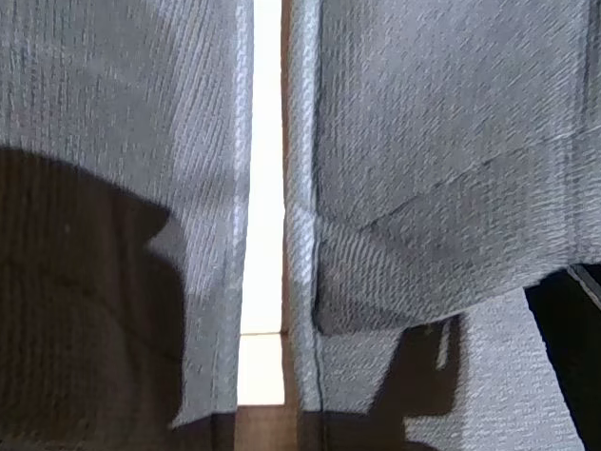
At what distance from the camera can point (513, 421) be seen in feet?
0.527

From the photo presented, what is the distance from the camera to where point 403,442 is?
154 millimetres

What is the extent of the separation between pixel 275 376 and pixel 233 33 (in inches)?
3.01

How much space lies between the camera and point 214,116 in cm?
11.4

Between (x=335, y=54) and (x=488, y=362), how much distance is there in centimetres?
8.5

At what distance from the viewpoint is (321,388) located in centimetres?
14.5

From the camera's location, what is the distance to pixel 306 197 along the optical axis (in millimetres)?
128

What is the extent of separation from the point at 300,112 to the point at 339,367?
0.060m

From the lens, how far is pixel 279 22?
12.5cm

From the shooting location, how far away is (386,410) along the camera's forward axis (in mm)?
151

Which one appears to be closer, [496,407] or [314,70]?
[314,70]

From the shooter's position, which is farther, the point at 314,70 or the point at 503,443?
the point at 503,443

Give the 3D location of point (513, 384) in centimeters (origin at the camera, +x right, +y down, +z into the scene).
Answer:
(5.3, 4.0, 15.8)

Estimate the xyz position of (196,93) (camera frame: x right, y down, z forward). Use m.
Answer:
(-0.019, -0.024, 0.111)

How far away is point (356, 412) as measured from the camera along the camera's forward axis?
0.148 metres

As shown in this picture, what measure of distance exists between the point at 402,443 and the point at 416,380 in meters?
0.018

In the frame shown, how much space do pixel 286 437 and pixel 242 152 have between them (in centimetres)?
7.1

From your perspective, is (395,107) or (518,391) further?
(518,391)

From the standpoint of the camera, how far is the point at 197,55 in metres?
0.111

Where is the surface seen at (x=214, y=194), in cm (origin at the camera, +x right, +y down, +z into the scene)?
(-1.7, -0.6, 11.6)

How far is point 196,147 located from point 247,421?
0.068m
